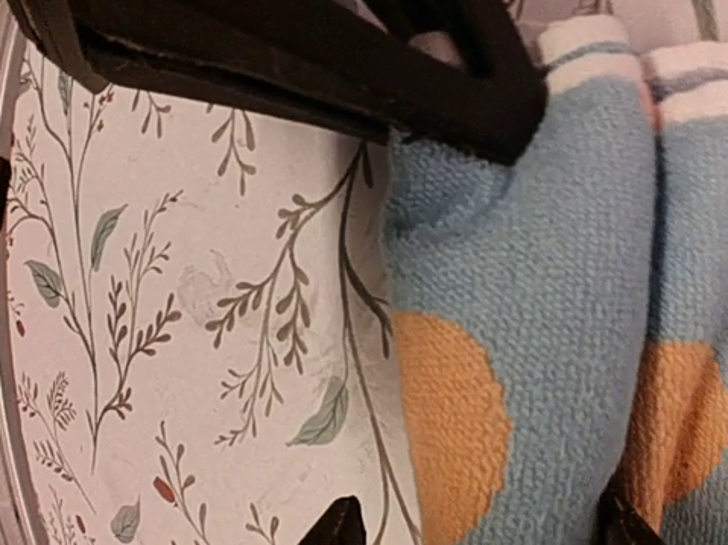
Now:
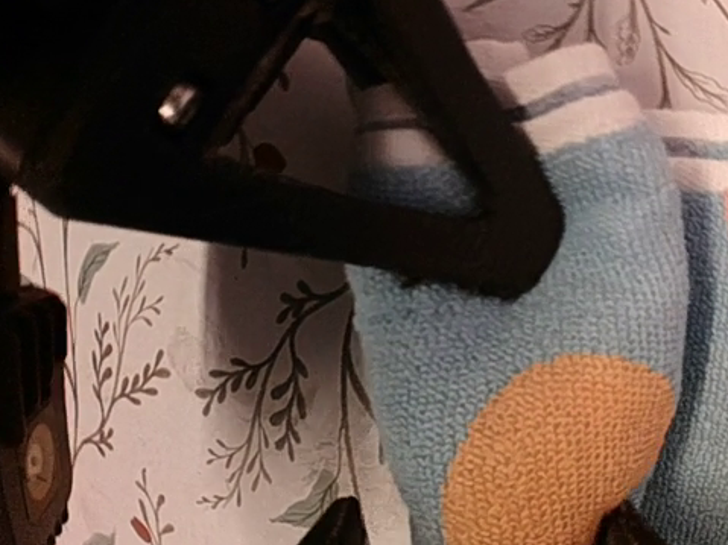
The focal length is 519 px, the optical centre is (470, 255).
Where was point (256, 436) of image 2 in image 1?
[265, 356]
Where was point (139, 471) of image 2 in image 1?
[157, 425]
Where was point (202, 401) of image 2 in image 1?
[213, 334]
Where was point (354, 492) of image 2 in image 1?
[363, 394]
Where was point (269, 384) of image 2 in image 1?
[274, 300]
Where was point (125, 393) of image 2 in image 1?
[140, 347]
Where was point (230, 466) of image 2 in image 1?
[243, 395]
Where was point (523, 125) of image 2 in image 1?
moved
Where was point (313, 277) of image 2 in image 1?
[307, 187]
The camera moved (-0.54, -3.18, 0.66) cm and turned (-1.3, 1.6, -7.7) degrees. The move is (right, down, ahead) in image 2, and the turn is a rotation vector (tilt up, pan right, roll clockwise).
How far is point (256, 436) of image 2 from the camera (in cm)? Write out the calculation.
In image 1: (265, 356)
Lens distortion: too large to triangulate
Estimated depth ≈ 12.6 cm
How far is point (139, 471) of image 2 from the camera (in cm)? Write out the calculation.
In image 1: (157, 425)
Lens distortion: too large to triangulate
Estimated depth ≈ 13.5 cm
